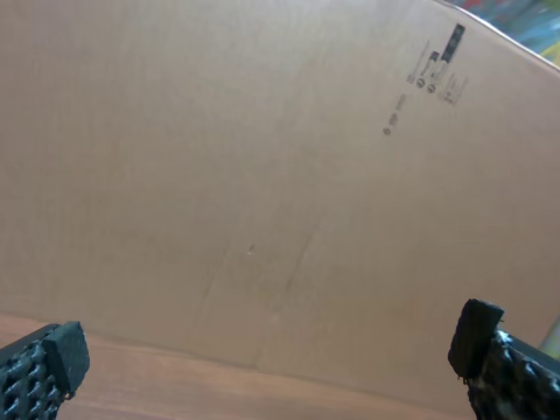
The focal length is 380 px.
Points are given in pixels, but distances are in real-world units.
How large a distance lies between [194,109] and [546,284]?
0.88 meters

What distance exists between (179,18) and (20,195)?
1.200 feet

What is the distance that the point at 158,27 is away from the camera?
559 millimetres

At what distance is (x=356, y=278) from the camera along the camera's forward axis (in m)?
0.77

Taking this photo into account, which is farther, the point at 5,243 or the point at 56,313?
the point at 56,313

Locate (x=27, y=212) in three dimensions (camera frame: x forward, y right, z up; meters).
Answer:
(0.567, -0.396, -0.005)

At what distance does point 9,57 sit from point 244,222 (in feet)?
1.41

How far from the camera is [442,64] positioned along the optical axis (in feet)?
2.31

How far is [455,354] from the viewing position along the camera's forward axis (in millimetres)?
101

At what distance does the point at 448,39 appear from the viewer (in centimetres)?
69.7

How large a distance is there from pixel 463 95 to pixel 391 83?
6.10 inches

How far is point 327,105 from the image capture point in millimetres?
664

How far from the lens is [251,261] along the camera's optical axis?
2.277ft

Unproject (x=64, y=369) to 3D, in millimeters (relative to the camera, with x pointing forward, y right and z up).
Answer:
(91, -54, -40)

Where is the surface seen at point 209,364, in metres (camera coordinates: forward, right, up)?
(0.696, -0.132, -0.288)

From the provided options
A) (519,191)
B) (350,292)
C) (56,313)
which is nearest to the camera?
(56,313)

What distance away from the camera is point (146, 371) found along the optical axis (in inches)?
23.75

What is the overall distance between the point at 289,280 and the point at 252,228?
0.13m

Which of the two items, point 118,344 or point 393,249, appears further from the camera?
point 393,249

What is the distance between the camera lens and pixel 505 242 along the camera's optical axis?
2.783 ft

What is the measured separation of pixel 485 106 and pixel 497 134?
0.213 feet

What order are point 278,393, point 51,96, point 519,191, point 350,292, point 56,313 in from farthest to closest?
point 519,191 > point 350,292 > point 278,393 > point 56,313 > point 51,96

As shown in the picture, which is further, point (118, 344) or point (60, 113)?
point (118, 344)
